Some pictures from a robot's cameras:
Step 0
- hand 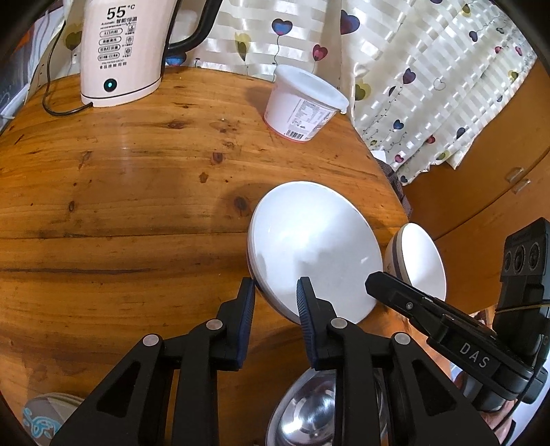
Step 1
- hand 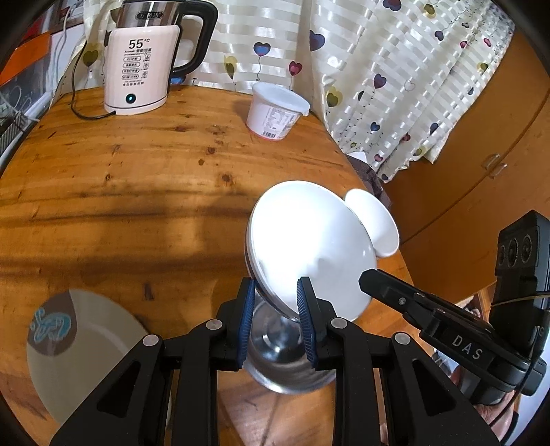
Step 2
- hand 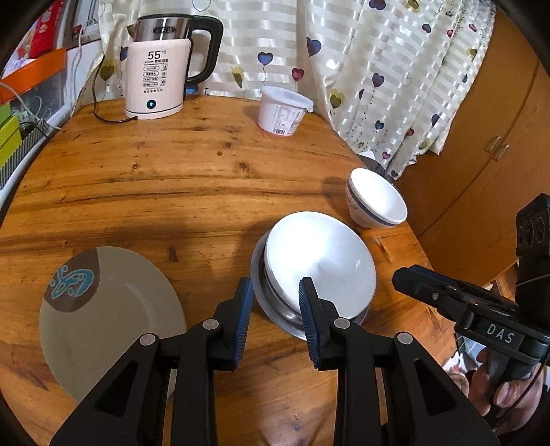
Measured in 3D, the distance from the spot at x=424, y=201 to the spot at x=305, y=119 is 73cm.
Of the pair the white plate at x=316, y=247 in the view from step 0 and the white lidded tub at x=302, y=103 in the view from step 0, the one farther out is the white lidded tub.
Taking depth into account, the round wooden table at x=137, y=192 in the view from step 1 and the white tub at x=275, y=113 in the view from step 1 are 26cm apart.
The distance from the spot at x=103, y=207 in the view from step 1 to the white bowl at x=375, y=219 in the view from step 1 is 39cm.
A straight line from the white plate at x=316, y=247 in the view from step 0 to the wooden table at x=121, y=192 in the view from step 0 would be 19cm long.
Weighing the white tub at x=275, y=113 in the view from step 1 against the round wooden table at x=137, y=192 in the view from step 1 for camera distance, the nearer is the round wooden table.
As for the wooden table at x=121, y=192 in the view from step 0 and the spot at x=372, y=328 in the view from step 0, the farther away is the spot at x=372, y=328 in the view from step 0.
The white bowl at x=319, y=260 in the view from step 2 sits 20cm from the camera.
